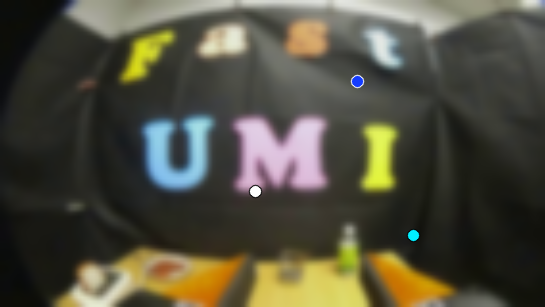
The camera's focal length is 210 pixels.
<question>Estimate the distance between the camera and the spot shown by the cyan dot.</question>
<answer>31.7 inches</answer>
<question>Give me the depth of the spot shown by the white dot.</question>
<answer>32.6 inches</answer>
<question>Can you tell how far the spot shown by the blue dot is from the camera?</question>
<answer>33.5 inches</answer>
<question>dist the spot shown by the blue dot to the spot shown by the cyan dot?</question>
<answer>35.0 inches</answer>
